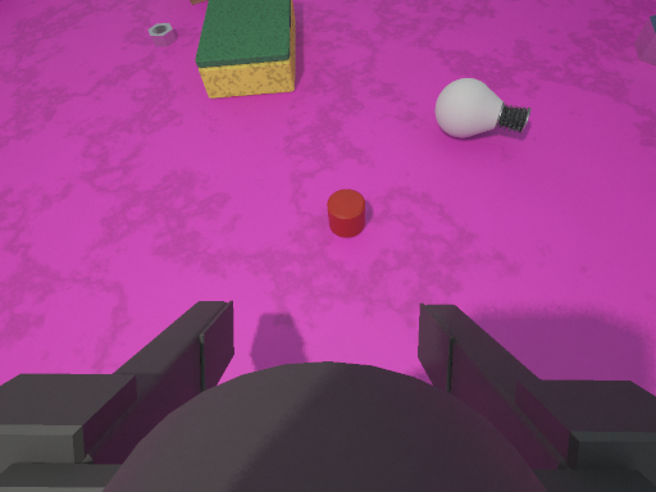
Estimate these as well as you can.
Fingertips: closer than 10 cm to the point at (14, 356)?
No.
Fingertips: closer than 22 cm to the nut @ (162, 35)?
No.
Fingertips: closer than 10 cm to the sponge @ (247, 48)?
No.
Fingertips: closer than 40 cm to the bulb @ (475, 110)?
Yes.
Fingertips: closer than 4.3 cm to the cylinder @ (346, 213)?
No.
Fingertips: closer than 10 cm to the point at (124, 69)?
No.
